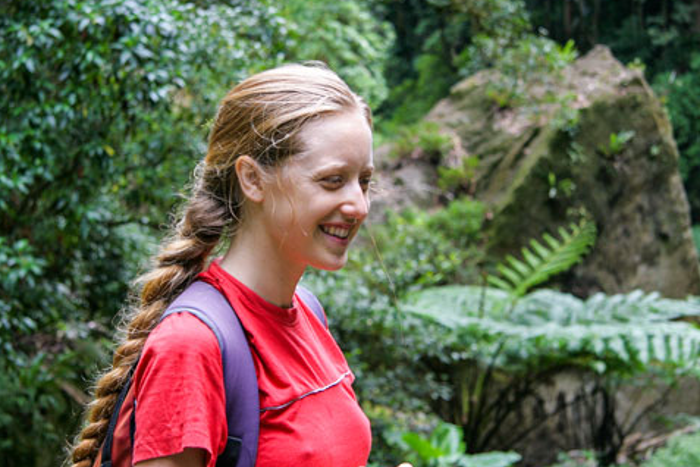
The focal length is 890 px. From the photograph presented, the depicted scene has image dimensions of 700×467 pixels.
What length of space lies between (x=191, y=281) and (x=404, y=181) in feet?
27.2

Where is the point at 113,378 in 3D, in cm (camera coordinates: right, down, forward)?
(-40, 24, 149)

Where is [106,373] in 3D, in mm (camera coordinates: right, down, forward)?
(-434, 249, 1584)

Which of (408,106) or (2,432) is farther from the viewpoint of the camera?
(408,106)

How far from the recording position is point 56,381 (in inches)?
197

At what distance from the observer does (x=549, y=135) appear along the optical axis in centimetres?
915

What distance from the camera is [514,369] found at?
21.6 ft

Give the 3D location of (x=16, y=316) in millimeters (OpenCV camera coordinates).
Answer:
(-1668, 415, 4438)

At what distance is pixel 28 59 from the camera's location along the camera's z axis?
13.2 ft

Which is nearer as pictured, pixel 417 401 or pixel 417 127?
pixel 417 401

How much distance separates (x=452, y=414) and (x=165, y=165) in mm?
3231

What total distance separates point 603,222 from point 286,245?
8.36 meters

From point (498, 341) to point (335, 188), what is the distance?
5086 mm

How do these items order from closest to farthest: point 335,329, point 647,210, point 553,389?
1. point 335,329
2. point 553,389
3. point 647,210

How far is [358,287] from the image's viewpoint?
226 inches

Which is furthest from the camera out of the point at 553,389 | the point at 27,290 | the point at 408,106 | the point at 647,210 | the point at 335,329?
the point at 408,106

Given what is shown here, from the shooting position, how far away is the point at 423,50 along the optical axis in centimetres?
2084

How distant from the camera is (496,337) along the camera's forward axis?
249 inches

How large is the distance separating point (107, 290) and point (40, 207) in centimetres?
109

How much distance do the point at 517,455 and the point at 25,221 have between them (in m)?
3.38

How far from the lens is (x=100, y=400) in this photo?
4.94ft

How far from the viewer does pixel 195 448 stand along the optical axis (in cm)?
121

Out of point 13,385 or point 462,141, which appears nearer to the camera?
point 13,385
